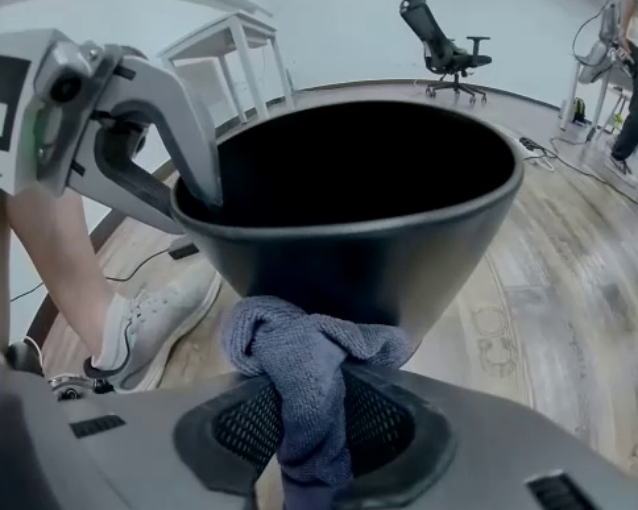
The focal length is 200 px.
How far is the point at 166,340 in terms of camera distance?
27.7 centimetres

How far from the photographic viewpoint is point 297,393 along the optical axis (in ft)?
0.24

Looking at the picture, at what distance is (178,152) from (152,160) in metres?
1.39

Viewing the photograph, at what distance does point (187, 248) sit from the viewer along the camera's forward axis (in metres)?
0.45

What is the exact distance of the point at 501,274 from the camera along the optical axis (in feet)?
0.93

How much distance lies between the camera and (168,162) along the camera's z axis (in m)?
1.06

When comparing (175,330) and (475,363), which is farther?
(175,330)

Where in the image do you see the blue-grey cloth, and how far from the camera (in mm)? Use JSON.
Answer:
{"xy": [305, 359], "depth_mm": 76}

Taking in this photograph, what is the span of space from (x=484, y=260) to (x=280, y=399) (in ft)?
1.33

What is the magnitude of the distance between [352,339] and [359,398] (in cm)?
2.7

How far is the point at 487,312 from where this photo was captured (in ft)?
0.82

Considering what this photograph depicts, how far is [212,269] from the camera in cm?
38.1

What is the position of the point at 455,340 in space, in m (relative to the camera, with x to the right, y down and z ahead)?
(0.193, 0.119, 0.236)

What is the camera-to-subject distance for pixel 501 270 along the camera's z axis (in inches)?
11.40

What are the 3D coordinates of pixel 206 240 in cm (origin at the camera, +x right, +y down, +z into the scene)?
(-4.4, -0.6, 7.2)

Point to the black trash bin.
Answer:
(360, 240)

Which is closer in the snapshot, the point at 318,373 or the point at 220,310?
the point at 318,373

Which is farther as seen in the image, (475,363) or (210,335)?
(210,335)

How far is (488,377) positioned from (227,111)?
7.872 feet
